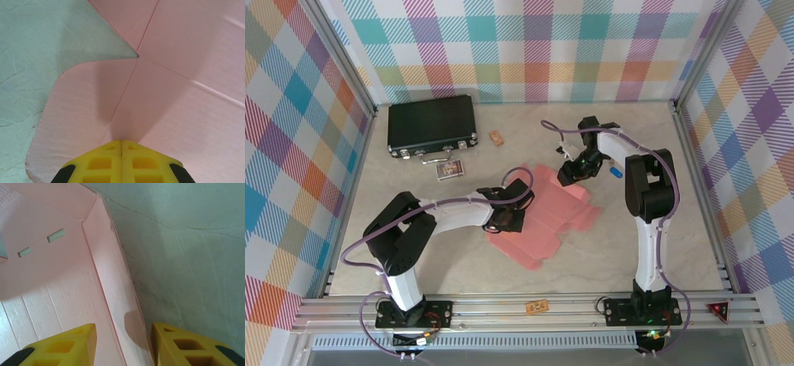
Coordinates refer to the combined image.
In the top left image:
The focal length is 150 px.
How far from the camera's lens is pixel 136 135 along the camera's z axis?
0.095 m

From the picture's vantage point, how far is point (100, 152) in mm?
74

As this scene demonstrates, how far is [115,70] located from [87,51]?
19mm

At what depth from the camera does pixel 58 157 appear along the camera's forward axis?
94 millimetres

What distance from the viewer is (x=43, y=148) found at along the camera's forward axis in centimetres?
9.3

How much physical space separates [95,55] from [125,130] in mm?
49

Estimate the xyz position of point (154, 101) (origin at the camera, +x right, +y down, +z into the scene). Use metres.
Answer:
(0.021, 0.005, 0.091)

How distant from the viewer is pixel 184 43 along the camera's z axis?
0.286ft

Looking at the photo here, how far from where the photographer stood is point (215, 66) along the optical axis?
9.0 centimetres

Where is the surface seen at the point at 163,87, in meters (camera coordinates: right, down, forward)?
(0.026, -0.003, 0.090)

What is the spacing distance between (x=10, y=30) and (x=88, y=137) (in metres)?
0.075

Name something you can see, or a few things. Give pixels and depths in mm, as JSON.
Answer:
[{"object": "sheet", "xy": [172, 95], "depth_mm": 91}]

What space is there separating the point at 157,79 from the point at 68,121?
0.196ft

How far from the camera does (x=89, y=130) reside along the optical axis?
0.093 metres

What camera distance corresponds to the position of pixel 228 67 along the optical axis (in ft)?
0.297
